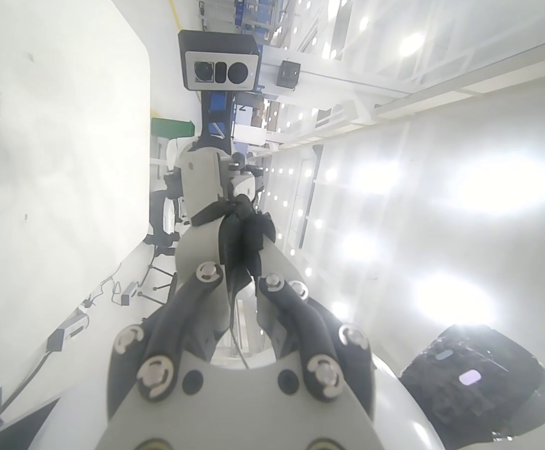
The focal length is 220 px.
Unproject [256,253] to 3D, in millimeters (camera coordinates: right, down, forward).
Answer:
(-10, 16, 124)

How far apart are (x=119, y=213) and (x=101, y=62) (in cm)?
33.5

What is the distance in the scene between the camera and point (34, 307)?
0.295m

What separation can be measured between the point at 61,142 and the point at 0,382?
347 mm

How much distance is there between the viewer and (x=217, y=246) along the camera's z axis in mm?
115

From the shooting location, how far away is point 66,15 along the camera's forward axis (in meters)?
0.303

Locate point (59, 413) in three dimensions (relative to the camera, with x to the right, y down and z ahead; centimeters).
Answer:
(-32.3, 28.5, 30.0)

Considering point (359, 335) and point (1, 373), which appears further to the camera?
point (1, 373)

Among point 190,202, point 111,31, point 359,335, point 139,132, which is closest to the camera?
point 359,335

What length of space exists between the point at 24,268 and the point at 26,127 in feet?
0.628

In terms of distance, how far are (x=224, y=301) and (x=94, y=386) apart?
464mm

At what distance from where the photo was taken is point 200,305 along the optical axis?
80 mm

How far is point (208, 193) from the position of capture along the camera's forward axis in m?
0.189

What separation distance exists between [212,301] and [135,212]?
0.699 metres

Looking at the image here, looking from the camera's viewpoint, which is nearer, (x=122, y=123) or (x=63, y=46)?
(x=63, y=46)

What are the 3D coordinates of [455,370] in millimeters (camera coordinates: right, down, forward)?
(355, 288, 490)

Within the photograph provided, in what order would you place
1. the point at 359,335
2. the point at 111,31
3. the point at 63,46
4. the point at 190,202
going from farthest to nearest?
the point at 111,31 > the point at 63,46 > the point at 190,202 > the point at 359,335

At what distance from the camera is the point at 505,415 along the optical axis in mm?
435

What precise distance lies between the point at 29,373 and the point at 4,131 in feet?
5.315

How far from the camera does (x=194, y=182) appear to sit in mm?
187

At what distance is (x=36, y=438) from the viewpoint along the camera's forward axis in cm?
26.7

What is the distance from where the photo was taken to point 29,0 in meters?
0.241
